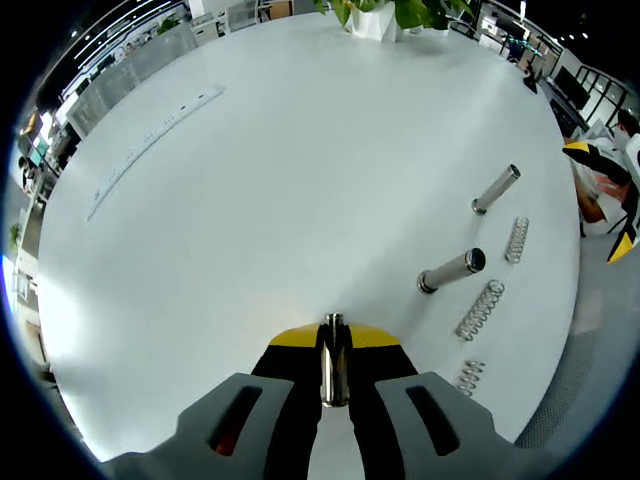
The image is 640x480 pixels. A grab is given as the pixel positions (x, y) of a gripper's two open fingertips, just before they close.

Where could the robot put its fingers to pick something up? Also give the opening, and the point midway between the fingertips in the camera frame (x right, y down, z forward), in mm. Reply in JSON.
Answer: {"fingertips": [[435, 247], [456, 301]], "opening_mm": 35, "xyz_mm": [68, 24, 107]}

